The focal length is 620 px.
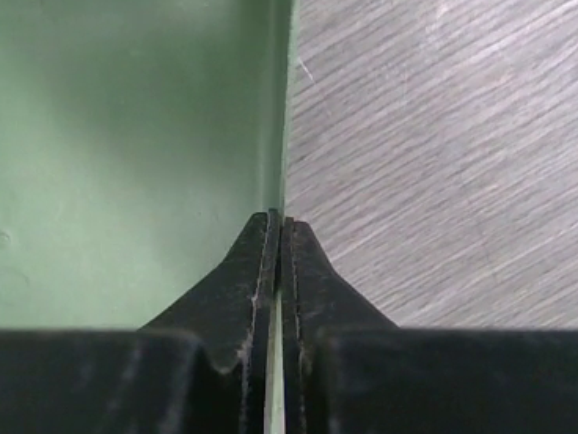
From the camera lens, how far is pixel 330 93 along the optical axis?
0.188m

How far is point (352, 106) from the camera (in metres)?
0.190

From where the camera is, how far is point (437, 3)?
0.583ft

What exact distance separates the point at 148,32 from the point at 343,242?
3.63 inches

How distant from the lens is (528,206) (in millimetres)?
206

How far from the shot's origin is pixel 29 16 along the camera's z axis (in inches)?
6.76

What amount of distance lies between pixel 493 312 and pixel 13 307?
168 mm

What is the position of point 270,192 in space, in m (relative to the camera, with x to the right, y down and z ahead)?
(-0.006, -0.008, 0.195)

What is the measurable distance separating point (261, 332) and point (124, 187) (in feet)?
0.405

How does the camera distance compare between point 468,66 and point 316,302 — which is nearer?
point 316,302

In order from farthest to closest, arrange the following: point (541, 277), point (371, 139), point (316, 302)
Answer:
point (541, 277) > point (371, 139) > point (316, 302)

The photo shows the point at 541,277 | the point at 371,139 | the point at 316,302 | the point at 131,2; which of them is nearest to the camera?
the point at 316,302

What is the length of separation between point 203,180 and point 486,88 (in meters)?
0.093

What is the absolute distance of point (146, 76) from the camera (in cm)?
18.0

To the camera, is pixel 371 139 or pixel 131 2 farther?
pixel 371 139

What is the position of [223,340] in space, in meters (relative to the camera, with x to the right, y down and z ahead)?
(-0.008, 0.015, 0.078)

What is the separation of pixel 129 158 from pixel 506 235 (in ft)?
0.418

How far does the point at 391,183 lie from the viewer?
0.659ft

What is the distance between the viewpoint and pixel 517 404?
33 mm

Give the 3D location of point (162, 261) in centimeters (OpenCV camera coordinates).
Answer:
(-4.2, 1.5, 20.8)

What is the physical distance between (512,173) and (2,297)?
0.176 metres

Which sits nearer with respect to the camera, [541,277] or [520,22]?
[520,22]

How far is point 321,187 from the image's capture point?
0.658 ft
